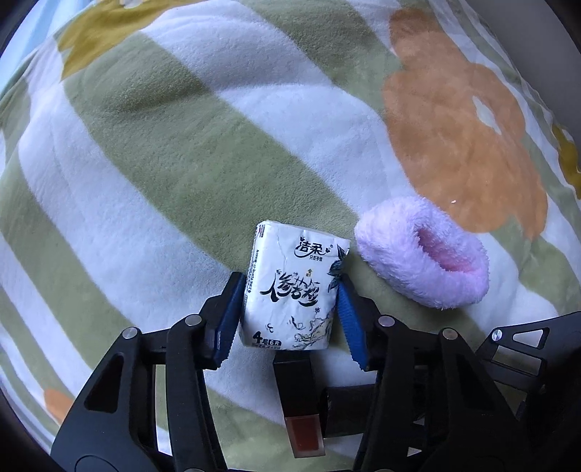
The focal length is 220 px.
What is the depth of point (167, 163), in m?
0.098
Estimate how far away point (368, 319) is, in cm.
7.8
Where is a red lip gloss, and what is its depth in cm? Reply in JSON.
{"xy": [300, 407], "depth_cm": 8.8}
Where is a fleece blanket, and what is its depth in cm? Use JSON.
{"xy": [182, 152], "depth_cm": 10.0}
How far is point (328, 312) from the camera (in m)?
0.100
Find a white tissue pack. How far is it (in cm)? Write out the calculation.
Pixel: (294, 287)
Opposite edges: (246, 281), (336, 298)
Size in pixels = √((336 - 246)² + (298 - 281)²) = 92 px
Actual size ≈ 4.2 cm
Depth = focal length × actual size / size in pixels = 220 × 4.2 / 92 = 10.0 cm
